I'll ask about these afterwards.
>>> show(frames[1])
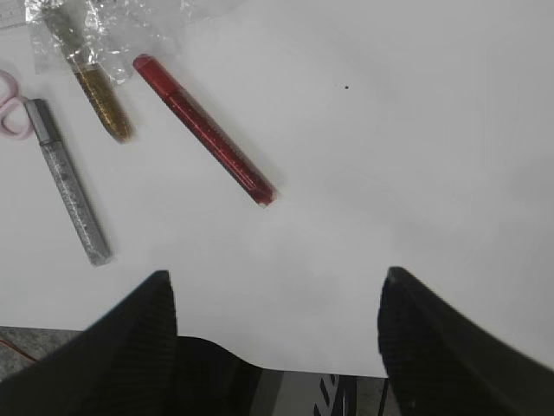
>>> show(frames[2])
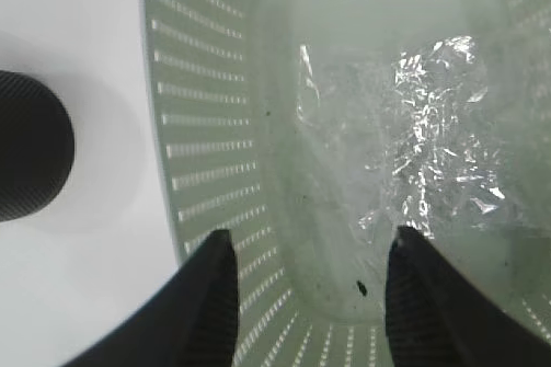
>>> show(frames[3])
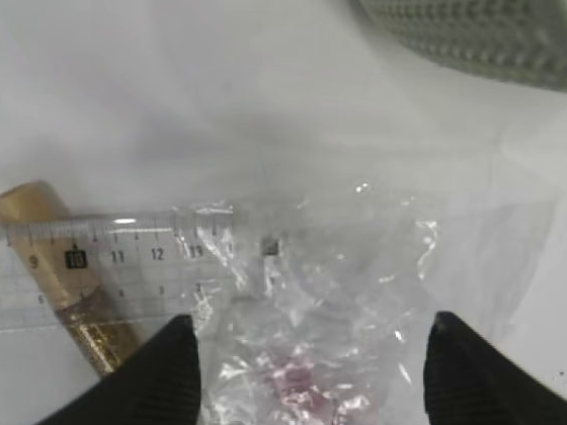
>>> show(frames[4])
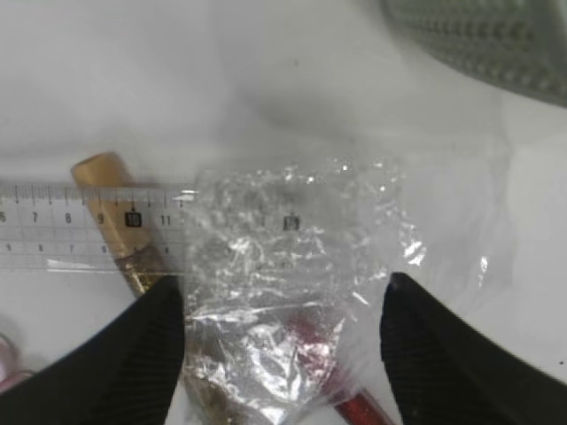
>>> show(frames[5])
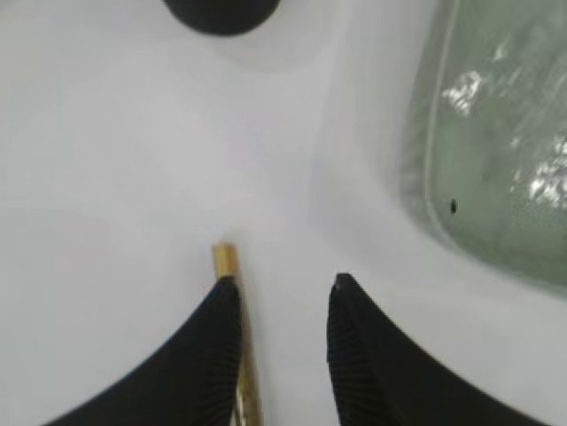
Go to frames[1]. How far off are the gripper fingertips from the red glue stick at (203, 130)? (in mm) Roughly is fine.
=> Roughly 181 millimetres.
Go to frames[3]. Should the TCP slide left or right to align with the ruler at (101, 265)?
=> Left!
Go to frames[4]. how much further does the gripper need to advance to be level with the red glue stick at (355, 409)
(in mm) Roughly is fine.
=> Roughly 29 millimetres.
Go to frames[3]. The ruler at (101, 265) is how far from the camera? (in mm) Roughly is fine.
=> 132 millimetres, roughly.
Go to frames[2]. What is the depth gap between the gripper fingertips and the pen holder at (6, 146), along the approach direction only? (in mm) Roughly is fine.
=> 111 millimetres from the fingertips.
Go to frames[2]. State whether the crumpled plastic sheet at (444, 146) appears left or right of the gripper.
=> Right, that's it.
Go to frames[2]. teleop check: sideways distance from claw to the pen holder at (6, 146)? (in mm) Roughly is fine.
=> Roughly 127 millimetres left.
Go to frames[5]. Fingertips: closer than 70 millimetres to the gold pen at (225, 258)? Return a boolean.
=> false
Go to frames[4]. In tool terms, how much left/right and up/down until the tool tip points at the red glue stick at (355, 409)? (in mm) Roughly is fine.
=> You'd go 31 millimetres right and 83 millimetres down.
